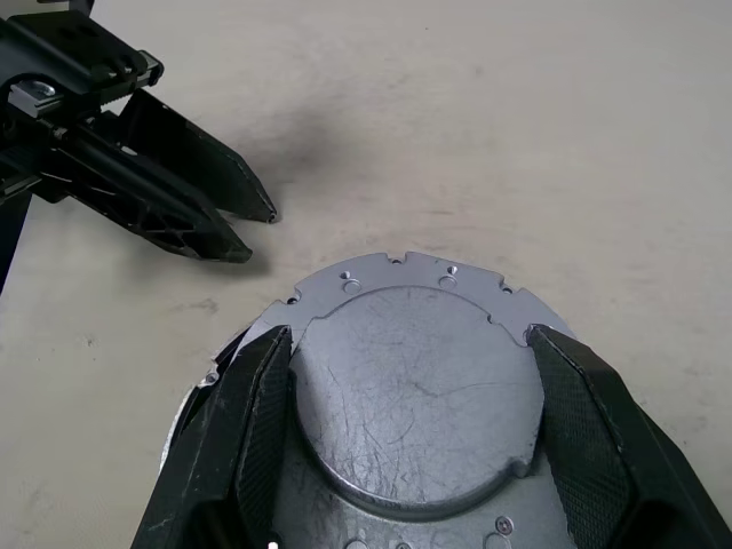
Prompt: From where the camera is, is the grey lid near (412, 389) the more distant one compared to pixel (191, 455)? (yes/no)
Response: Yes.

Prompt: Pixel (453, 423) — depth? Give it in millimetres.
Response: 91 millimetres.

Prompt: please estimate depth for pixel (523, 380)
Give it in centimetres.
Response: 9.6 centimetres.

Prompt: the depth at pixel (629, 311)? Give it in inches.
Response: 5.8 inches.

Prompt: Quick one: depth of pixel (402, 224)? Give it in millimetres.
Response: 185 millimetres.

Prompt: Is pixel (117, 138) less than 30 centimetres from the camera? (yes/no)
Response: Yes.

